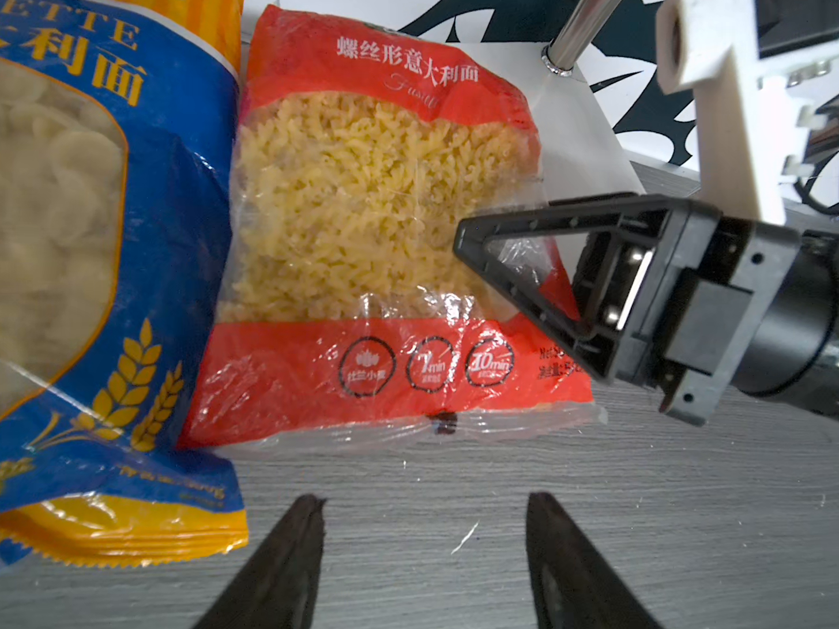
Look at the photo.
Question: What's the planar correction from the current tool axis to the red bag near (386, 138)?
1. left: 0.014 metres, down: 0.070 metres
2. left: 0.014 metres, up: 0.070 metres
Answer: 2

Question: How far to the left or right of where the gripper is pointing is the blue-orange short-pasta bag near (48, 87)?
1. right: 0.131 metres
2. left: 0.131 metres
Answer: 2

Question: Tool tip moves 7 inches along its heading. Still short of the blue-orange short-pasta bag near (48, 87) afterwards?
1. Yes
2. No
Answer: 2

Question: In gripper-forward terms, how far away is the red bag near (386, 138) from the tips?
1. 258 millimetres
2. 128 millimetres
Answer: 2

